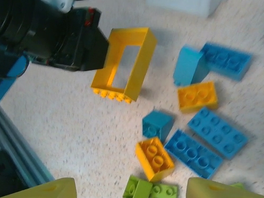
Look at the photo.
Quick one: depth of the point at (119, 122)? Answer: Its depth is about 33.3cm.
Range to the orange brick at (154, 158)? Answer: Somewhere near 25.3cm.
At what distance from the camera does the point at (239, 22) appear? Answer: I'd say 31.6cm.
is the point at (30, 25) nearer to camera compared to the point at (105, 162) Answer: yep
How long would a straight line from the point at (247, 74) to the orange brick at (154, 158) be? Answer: Around 16.5cm, point to point.
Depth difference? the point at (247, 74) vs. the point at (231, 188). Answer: Around 20.2cm deeper.
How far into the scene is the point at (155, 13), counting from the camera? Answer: About 40.3cm.
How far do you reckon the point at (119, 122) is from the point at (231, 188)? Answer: The distance is about 26.3cm.
